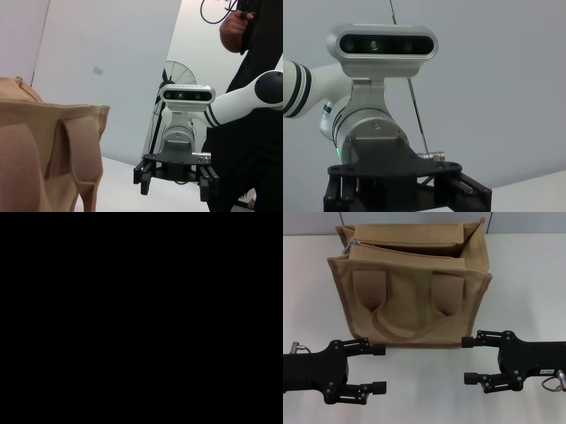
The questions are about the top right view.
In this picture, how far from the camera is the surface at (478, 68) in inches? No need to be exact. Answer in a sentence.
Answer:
Along the camera's viewing axis, the surface at (478, 68) is 34 in out.
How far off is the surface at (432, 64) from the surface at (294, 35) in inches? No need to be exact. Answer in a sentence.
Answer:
A string stretched from the surface at (294, 35) to the surface at (432, 64) would measure 9 in.
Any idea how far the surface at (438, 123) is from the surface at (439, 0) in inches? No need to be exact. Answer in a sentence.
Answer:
In the real scene, the surface at (438, 123) and the surface at (439, 0) are separated by 8 in, point to point.
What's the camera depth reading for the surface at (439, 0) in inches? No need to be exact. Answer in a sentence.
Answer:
The surface at (439, 0) lies at roughly 33 in from the camera.
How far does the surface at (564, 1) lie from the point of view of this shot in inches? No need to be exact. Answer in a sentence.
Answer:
The surface at (564, 1) is at a depth of 34 in.
